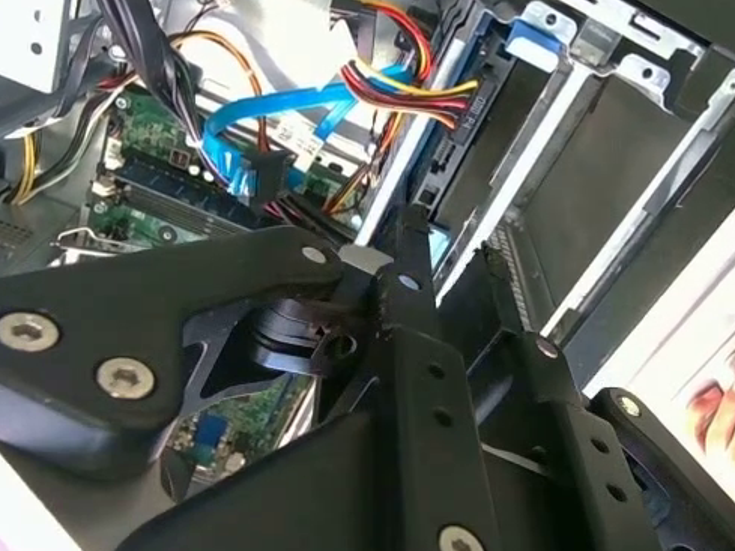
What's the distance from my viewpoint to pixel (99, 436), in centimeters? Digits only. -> 6.4
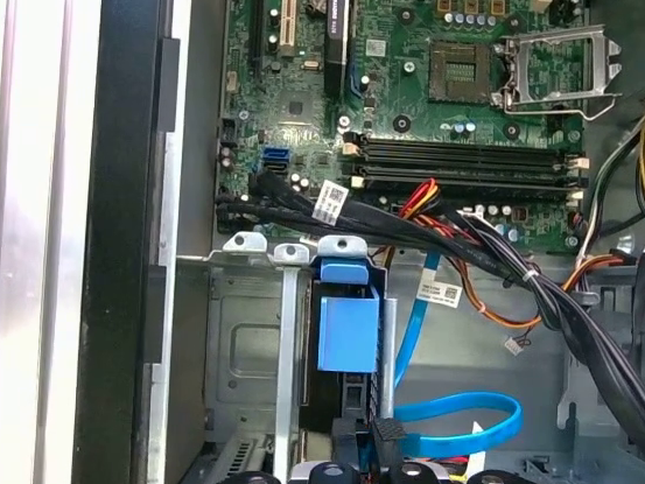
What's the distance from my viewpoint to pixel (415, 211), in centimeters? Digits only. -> 24.9
